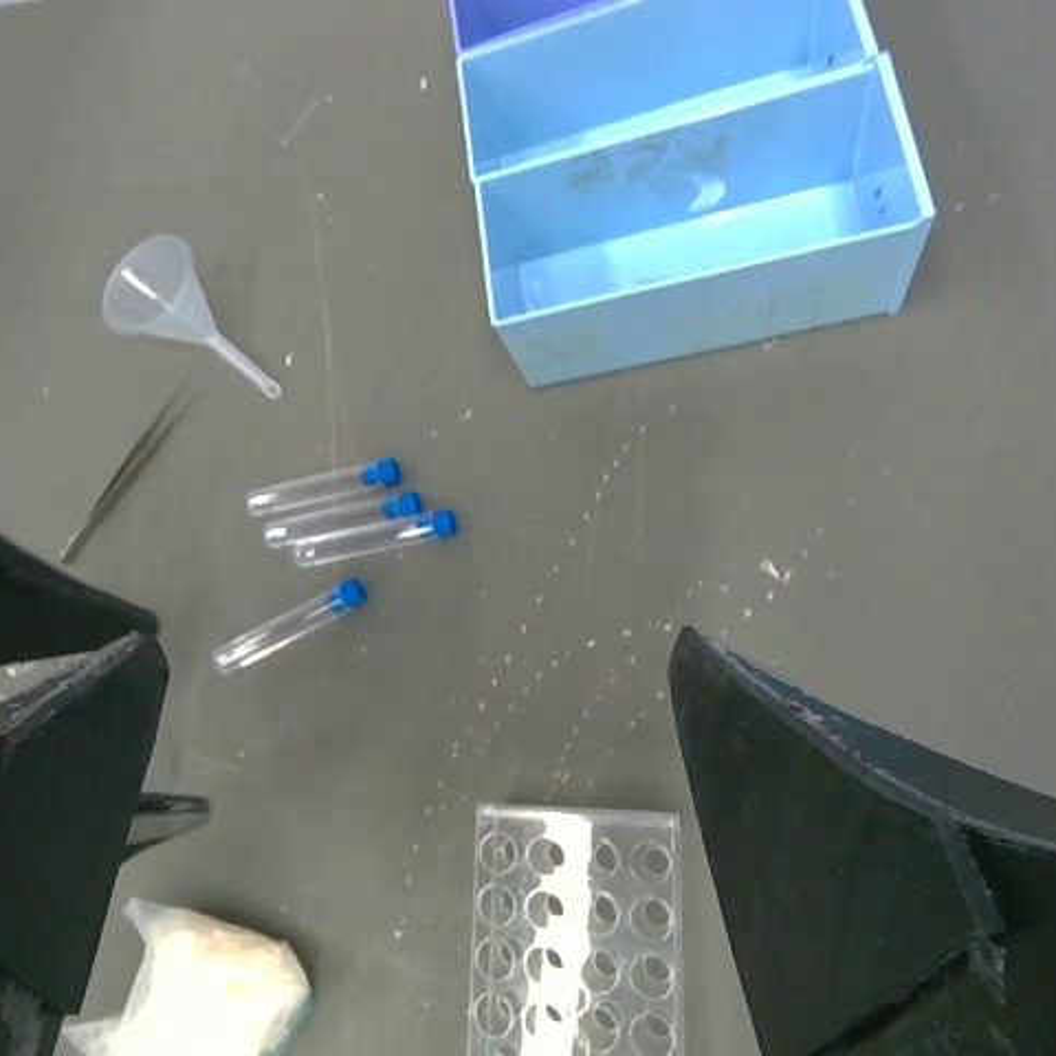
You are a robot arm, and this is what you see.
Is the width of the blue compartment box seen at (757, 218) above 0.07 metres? Yep
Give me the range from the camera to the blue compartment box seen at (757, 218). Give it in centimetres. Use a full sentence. The camera sees the blue compartment box seen at (757, 218) at a depth of 40.5 centimetres.
